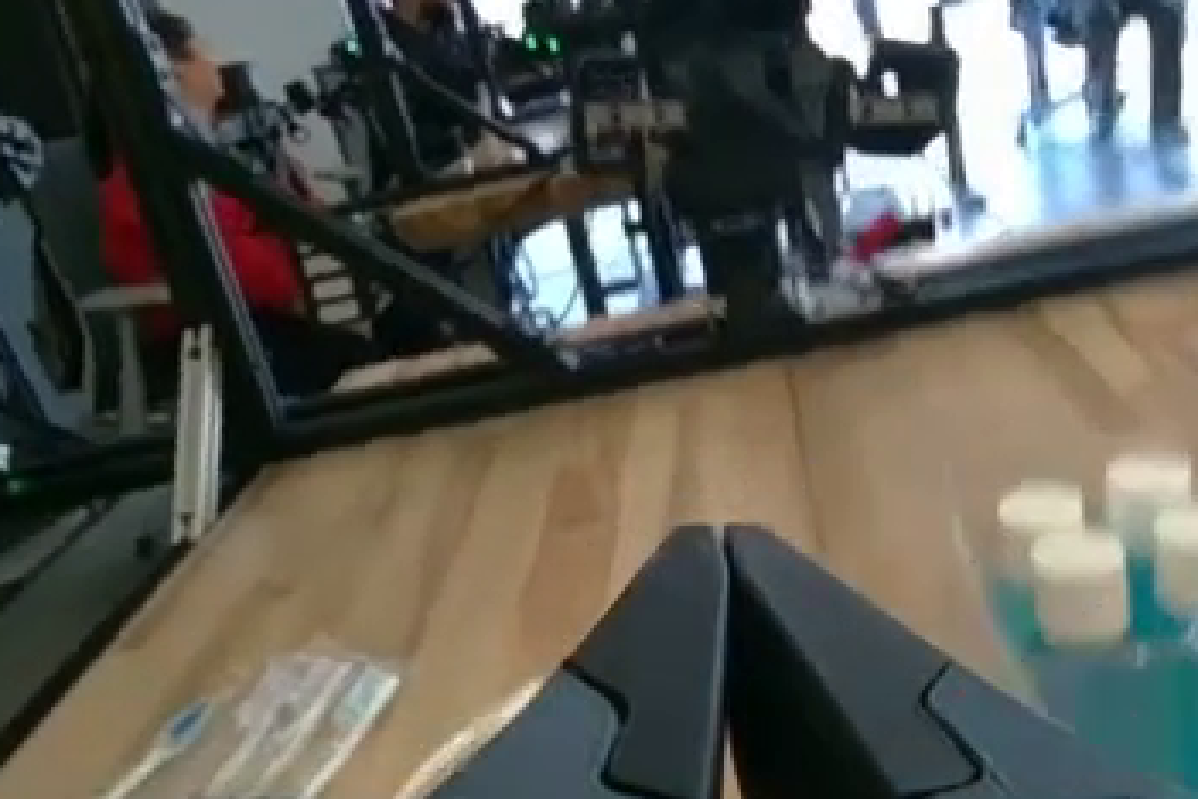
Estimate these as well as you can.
Q: For the log: distance between the white cap near 1083,595 and the white-capped bottle near 1151,476, in cm? Answer in JSON.
A: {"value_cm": 4.7}
Q: Does the width of the white cap near 1083,595 exceed 1 centimetre? Answer in JSON.
A: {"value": true}
Q: How far back from the lens is the white cap near 1083,595, in cm? Answer in JSON.
A: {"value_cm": 28.2}
